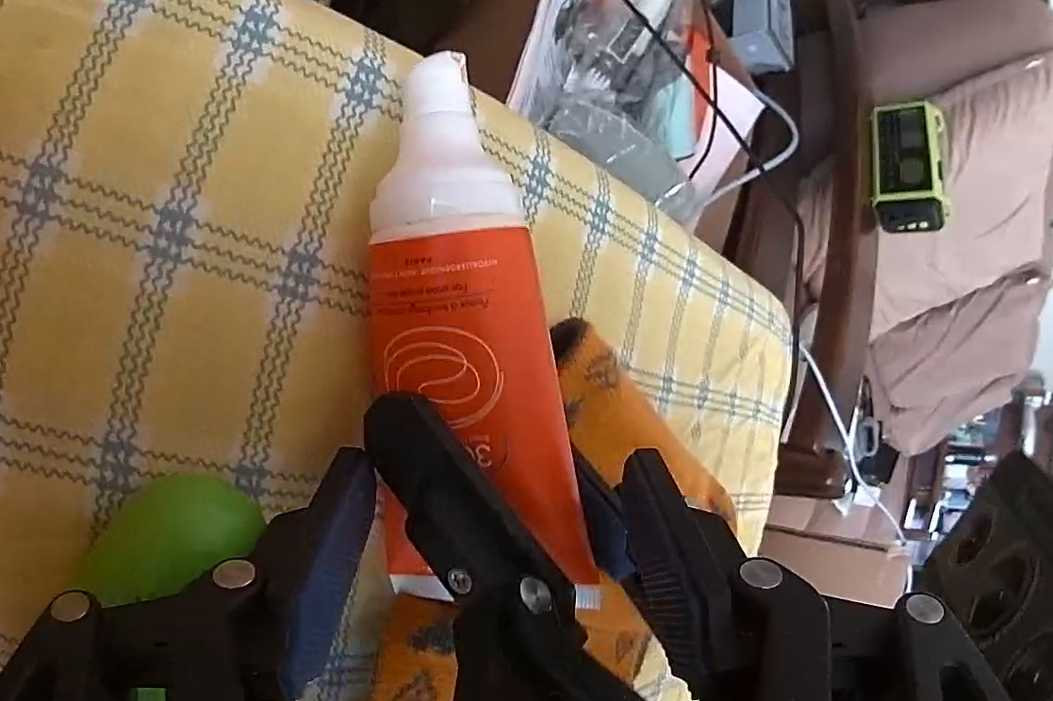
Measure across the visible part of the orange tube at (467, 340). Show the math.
Physical span: about 3.8 cm
Opposite edges: (370, 359), (547, 325)
Span in the image = sqrt((547 - 370)^2 + (359 - 325)^2) = 180 px
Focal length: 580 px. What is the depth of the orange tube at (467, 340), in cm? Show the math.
Distance from the camera = focal length * physical span / span in the image = 580 * 3.8 / 180 = 12.2 cm
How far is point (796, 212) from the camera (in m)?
0.587
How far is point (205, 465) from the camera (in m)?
0.105
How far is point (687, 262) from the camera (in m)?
0.218
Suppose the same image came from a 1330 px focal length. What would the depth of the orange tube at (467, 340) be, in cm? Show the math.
Distance from the camera = focal length * physical span / span in the image = 1330 * 3.8 / 180 = 28.1 cm
